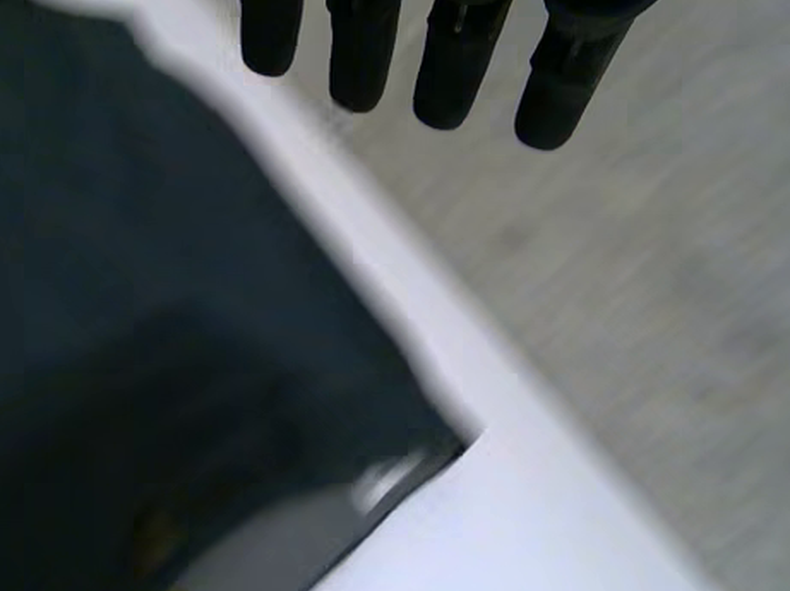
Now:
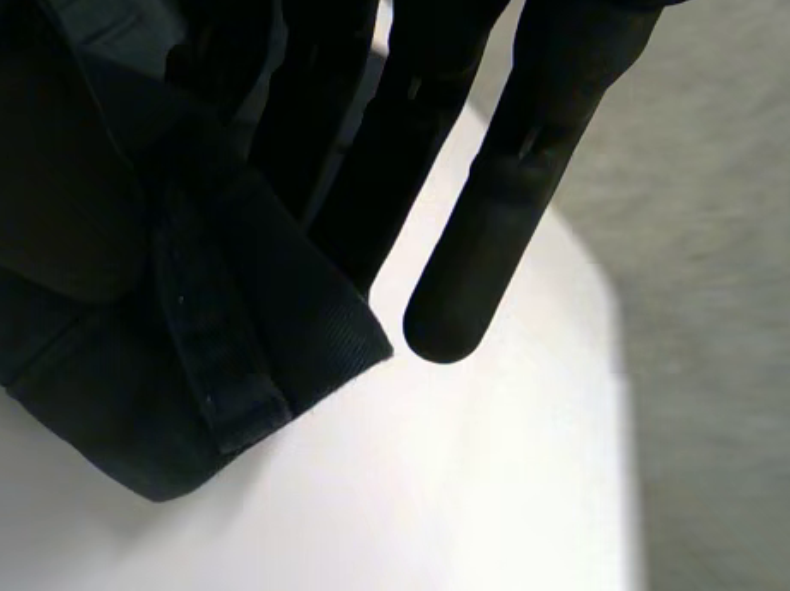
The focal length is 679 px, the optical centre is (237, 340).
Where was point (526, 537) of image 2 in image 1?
out of view
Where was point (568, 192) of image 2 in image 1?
[727, 583]
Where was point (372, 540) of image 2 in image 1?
out of view
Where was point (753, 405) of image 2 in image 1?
out of view
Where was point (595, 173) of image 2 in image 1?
[758, 570]
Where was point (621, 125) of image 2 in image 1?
[784, 528]
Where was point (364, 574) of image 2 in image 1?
out of view
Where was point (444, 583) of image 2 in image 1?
out of view
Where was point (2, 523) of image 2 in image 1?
out of view
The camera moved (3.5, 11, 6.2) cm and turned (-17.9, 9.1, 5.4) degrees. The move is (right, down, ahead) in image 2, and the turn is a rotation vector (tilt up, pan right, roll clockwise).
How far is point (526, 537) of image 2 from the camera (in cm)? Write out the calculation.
Same point in image 1: out of view, so can't triangulate
Estimated depth ≈ 28.5 cm
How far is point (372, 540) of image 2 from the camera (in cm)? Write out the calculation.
Same point in image 1: out of view, so can't triangulate
Estimated depth ≈ 22.0 cm
